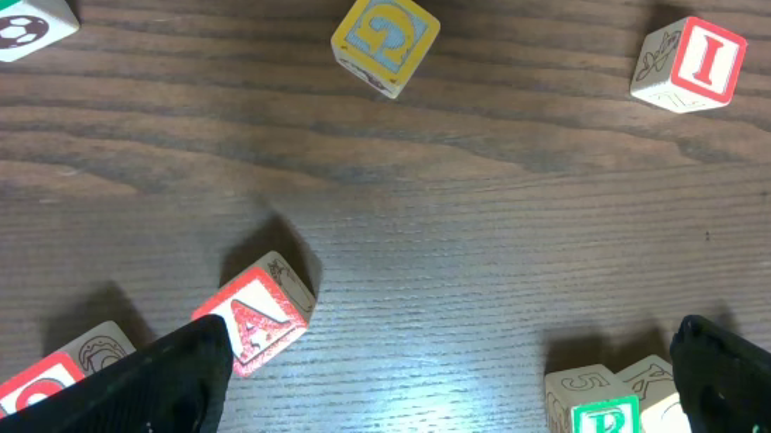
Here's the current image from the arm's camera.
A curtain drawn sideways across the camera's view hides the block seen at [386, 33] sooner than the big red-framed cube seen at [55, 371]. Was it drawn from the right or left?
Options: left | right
right
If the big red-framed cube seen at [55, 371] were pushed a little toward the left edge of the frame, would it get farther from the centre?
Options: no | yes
yes
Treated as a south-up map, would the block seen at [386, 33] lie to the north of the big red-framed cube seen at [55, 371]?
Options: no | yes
no
